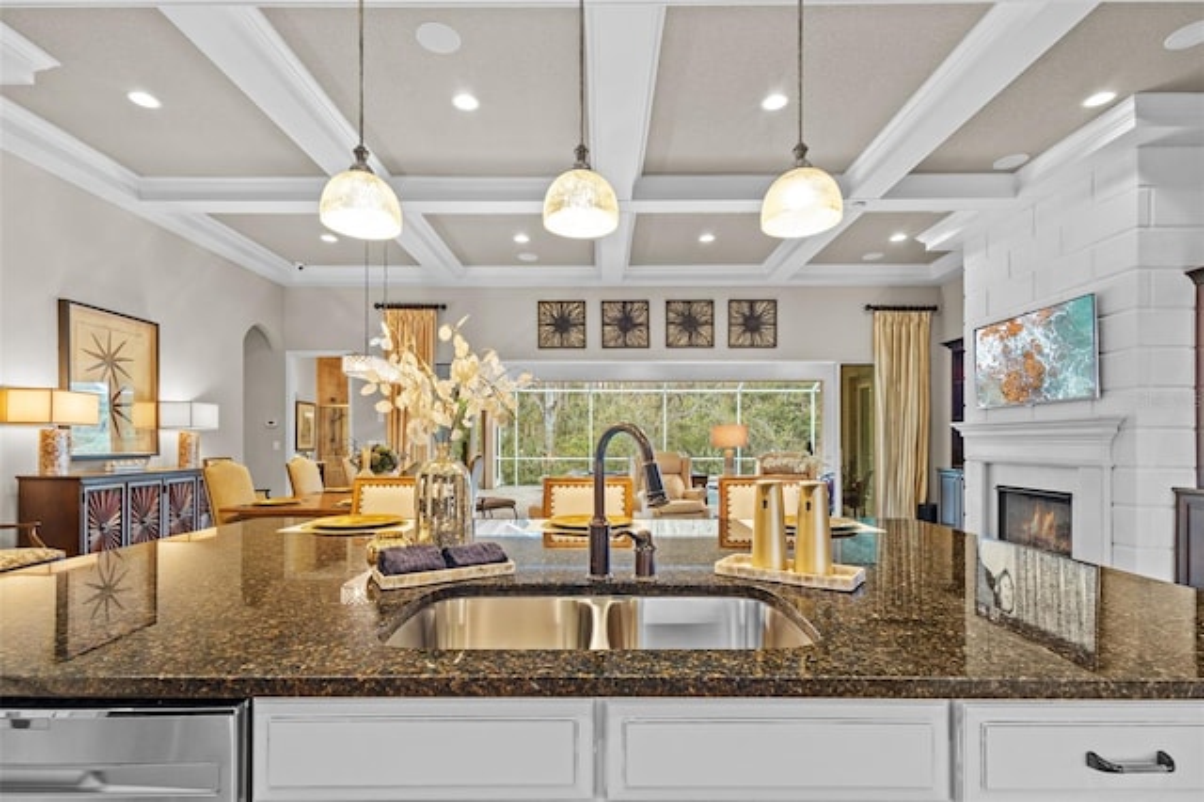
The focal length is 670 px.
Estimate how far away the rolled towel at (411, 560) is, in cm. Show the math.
Opposite edges: (375, 564), (444, 558)
Actual size ≈ 14.4 cm
Size in the image = sqrt((444 - 375)^2 + (564 - 558)^2) = 69 px
Distance from the camera = focal length * actual size / size in the image = 670 * 14.4 / 69 = 139.8 cm
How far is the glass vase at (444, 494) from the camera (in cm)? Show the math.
Opposite edges: (444, 441), (444, 547)
Actual size ≈ 25.8 cm
Size in the image = 547 - 441 = 106 px
Distance from the camera = focal length * actual size / size in the image = 670 * 25.8 / 106 = 163.1 cm
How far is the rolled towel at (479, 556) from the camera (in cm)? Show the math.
Opposite edges: (443, 557), (504, 551)
Actual size ≈ 13.7 cm
Size in the image = sqrt((504 - 443)^2 + (557 - 551)^2) = 61 px
Distance from the camera = focal length * actual size / size in the image = 670 * 13.7 / 61 = 150.5 cm
